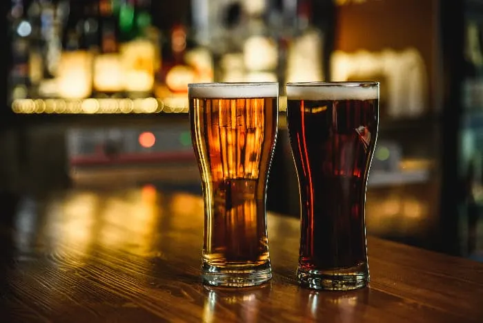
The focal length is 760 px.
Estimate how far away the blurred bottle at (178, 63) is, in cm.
310.5
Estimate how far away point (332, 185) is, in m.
0.735
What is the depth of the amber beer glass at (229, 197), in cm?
75.1
